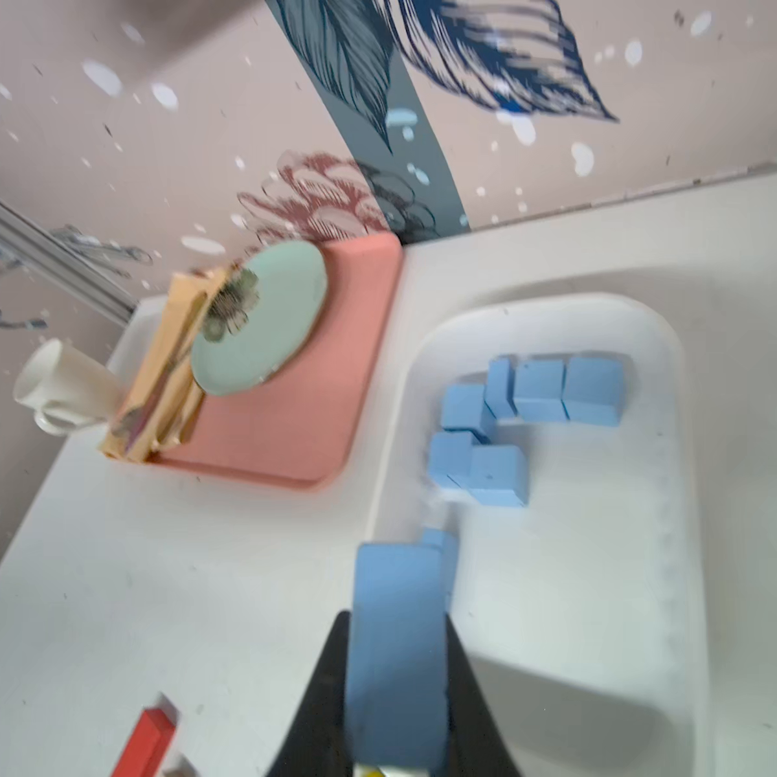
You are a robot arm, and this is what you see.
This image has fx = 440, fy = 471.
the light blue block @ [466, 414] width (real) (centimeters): 3.7
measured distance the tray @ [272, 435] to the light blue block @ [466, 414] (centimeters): 21.3
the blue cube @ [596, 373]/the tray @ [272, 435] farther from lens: tray
